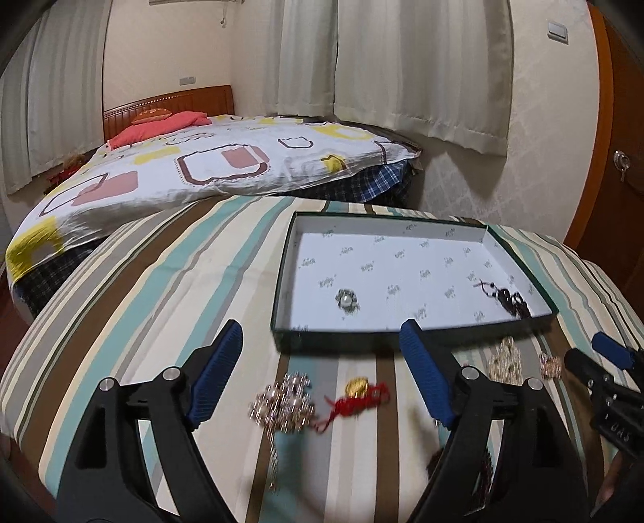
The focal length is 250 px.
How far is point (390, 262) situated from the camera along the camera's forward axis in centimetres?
31.5

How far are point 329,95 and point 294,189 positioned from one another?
837mm

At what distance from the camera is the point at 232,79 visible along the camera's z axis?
1991 millimetres

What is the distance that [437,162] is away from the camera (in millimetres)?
908

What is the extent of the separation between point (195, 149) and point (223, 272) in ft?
2.036

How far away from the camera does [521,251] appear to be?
351 mm

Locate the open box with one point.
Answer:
(288, 257)

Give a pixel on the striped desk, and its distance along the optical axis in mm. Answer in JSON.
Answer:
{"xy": [161, 281], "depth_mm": 261}

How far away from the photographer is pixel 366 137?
91.9cm

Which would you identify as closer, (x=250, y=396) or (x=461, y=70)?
(x=250, y=396)

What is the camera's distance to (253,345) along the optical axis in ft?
0.673

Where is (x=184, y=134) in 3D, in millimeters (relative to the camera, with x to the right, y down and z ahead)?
(-768, -699, 1107)

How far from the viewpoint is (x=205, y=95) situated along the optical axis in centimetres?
188.9

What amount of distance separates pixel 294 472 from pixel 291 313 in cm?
14.9

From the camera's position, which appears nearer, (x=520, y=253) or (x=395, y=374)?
(x=395, y=374)

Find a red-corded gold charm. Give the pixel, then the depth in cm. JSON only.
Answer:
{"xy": [356, 392], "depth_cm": 16.8}

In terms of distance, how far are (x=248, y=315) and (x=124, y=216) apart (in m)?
0.421

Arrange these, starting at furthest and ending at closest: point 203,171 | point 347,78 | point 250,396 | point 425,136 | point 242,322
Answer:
point 347,78, point 425,136, point 203,171, point 242,322, point 250,396

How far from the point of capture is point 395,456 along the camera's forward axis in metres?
0.128

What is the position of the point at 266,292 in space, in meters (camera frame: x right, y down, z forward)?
(-0.060, 0.035, 0.262)
